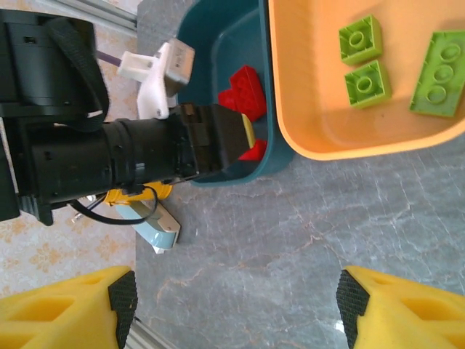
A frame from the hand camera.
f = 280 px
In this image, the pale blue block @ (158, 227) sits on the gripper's left.
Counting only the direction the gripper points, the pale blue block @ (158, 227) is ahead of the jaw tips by 0.321 m.
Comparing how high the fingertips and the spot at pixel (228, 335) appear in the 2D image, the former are higher.
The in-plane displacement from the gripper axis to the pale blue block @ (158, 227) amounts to 0.131 m left and 0.222 m down.
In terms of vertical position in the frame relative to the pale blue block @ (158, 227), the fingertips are further down.
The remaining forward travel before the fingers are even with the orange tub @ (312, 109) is 0.229 m.
